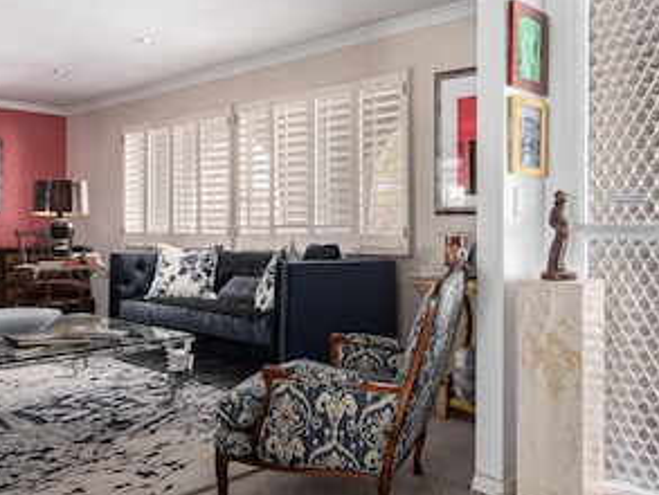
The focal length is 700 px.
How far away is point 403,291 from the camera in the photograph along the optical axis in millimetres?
4975

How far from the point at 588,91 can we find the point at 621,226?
0.59 meters

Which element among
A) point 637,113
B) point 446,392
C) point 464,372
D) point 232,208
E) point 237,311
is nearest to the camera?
point 637,113

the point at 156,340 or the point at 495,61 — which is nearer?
the point at 495,61

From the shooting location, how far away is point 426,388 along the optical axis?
2.57 metres

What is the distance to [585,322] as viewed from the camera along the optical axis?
2.55m

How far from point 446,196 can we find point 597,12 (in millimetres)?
2003

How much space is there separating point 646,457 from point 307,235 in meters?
3.44

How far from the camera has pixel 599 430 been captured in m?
2.71

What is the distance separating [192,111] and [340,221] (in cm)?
232

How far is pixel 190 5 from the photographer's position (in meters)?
4.69

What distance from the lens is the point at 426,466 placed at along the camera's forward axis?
3.18m

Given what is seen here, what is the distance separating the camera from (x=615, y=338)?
2834 mm

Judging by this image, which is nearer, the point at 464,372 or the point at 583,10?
the point at 583,10

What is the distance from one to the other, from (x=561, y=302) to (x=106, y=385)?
321 cm

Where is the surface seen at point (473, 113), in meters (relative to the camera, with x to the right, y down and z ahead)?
(0.96, -0.89, 4.55)

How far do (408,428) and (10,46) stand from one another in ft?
16.1

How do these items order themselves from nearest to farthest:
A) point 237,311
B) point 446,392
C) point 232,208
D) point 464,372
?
1. point 464,372
2. point 446,392
3. point 237,311
4. point 232,208

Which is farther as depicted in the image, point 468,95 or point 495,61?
point 468,95

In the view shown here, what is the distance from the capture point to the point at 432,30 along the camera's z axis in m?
4.84

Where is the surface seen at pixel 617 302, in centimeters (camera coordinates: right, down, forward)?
(120, 23, 282)

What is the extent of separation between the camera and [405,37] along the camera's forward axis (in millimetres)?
5016

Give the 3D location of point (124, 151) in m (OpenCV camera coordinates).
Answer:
(-2.19, -1.04, 7.76)
